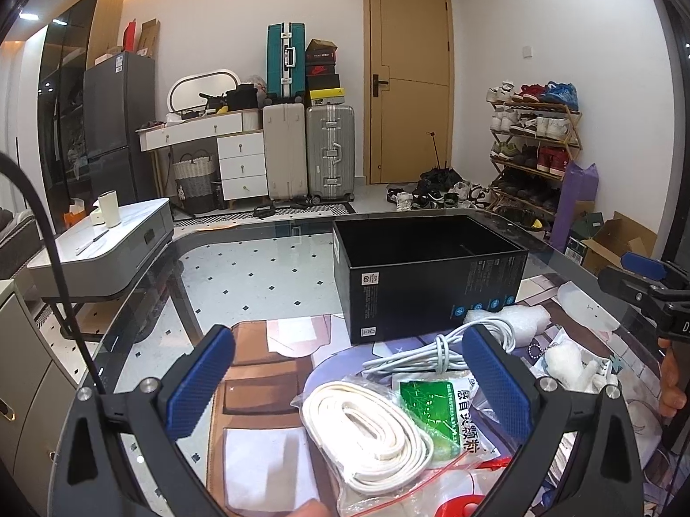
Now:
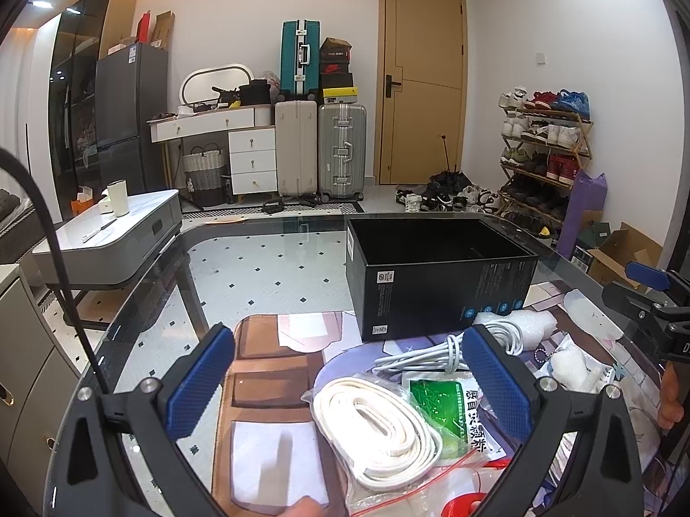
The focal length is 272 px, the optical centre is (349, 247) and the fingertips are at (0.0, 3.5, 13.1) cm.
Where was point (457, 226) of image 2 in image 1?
[445, 223]
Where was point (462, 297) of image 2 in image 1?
[452, 296]
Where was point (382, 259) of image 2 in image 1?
[367, 260]
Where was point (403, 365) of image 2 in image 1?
[392, 367]
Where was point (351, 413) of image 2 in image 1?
[339, 418]
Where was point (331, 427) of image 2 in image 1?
[320, 432]
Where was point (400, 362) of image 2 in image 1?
[388, 364]
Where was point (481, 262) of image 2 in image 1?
[469, 259]
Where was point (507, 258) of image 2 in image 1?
[496, 254]
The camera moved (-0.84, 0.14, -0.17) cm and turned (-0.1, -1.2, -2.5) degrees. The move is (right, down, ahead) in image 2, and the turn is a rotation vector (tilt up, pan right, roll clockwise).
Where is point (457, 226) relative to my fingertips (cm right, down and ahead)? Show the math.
In image 1: (445, 223)
Lens distortion: small
Corrected for the turn = (445, 223) rotated by (0.1, 1.2, 2.5) degrees = (452, 227)
Disparity in x = 452 − 457 = -5 px, too small to triangulate
Depth ≈ 32.6 cm
Right of the camera ≈ 13.7 cm
Down from the camera ≈ -2.6 cm
From the fingertips = (right, down, depth) − fingertips = (13.7, -2.6, 32.6) − (0.0, 3.5, 13.1) = (13.7, -6.1, 19.5) cm
Between the fingers? no
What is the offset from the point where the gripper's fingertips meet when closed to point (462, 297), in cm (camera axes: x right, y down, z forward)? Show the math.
In image 1: (452, 296)
Lens distortion: small
Corrected for the turn = (452, 296) rotated by (0.1, 1.2, 2.5) degrees = (456, 301)
Disparity in x = 456 − 462 = -6 px, too small to triangulate
Depth ≈ 22.4 cm
Right of the camera ≈ 10.1 cm
Down from the camera ≈ 4.5 cm
From the fingertips = (right, down, depth) − fingertips = (10.1, 4.5, 22.4) − (0.0, 3.5, 13.1) = (10.1, 1.0, 9.3) cm
Between the fingers? no
